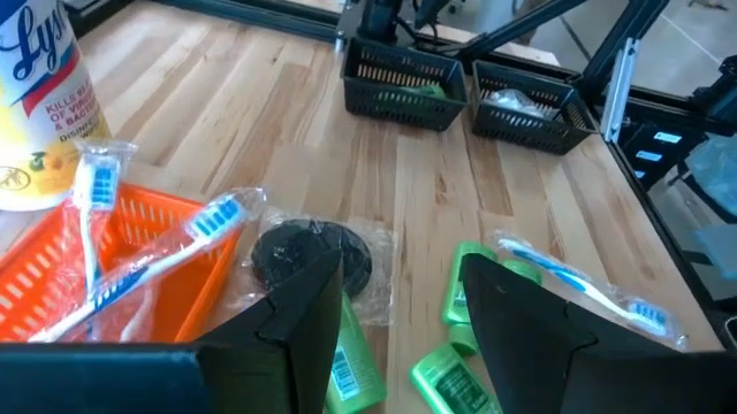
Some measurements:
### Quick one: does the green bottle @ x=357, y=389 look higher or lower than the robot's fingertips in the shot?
lower

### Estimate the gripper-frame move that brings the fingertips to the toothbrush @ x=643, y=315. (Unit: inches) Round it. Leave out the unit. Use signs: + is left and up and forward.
(-9, -6, 7)

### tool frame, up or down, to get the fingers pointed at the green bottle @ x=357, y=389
down

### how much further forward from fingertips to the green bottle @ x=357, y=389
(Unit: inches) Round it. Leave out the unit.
3

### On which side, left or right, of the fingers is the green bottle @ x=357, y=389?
left

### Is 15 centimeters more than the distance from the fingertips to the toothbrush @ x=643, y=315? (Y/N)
N

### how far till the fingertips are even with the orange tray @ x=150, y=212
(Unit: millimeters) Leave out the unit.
152

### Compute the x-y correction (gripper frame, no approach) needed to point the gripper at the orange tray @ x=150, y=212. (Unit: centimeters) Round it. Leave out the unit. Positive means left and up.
(17, -4)

